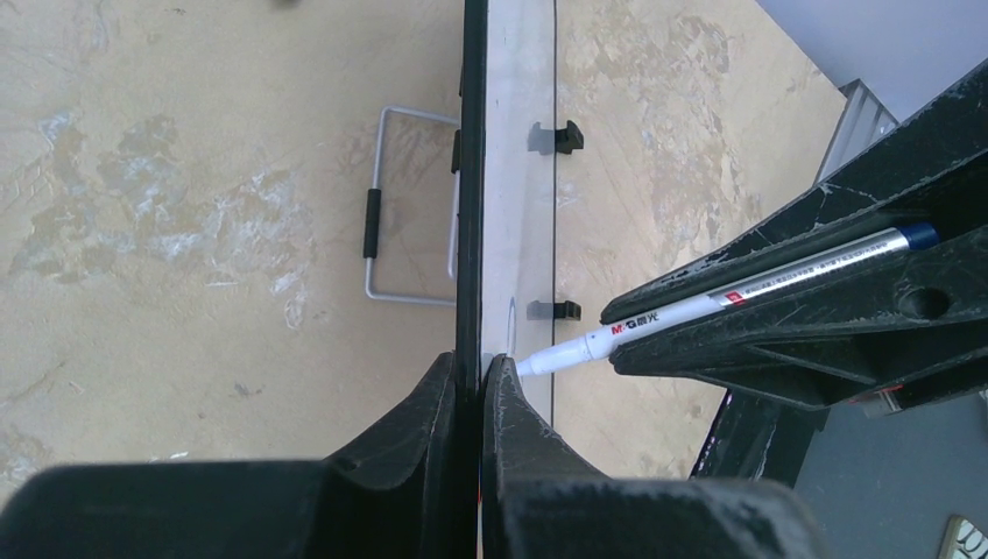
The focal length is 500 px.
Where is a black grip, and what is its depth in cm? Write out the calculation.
Position in the image: (372, 220)
Edge pixels: (369, 257), (375, 188)
Span in the image = √((375 - 369)² + (257 - 188)²) = 69 px
True span ≈ 5.3 cm
Distance from the camera = focal length · true span / span in the image = 500 · 5.3 / 69 = 38.4 cm
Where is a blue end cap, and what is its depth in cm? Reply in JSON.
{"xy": [921, 235], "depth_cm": 12.9}
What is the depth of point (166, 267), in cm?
33.0
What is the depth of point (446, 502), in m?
0.090
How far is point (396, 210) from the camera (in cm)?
39.1
